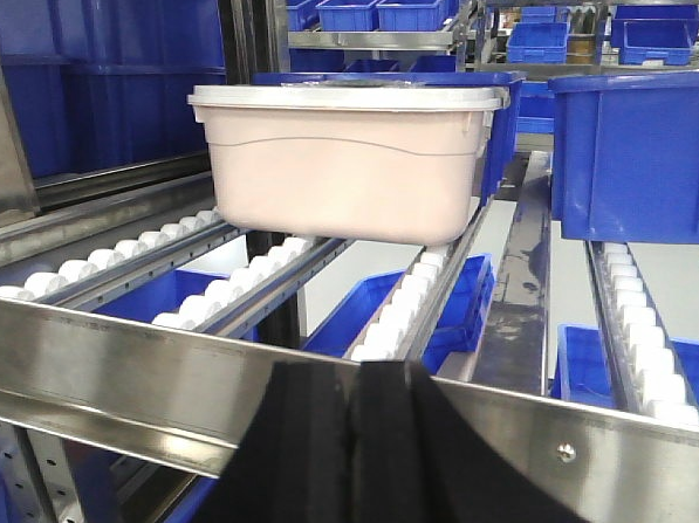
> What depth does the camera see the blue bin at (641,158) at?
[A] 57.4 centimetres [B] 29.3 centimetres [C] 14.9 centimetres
[A] 57.4 centimetres
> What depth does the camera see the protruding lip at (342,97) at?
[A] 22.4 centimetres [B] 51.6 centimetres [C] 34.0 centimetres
[B] 51.6 centimetres
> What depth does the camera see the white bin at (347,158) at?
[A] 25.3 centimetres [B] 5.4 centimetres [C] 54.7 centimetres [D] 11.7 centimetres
[C] 54.7 centimetres
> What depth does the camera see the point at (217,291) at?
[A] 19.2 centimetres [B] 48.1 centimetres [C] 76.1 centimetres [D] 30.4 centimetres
[B] 48.1 centimetres
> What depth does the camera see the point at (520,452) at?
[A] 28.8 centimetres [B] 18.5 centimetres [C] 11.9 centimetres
[A] 28.8 centimetres
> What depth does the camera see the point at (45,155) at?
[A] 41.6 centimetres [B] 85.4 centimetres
[B] 85.4 centimetres
